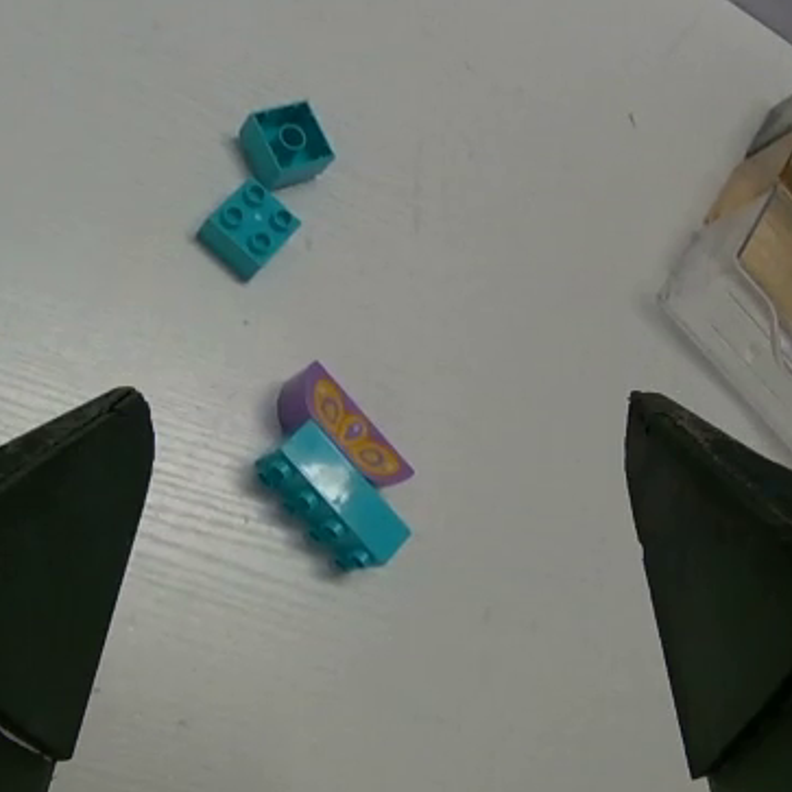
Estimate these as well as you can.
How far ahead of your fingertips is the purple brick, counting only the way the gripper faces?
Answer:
11.3 centimeters
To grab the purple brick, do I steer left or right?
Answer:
left
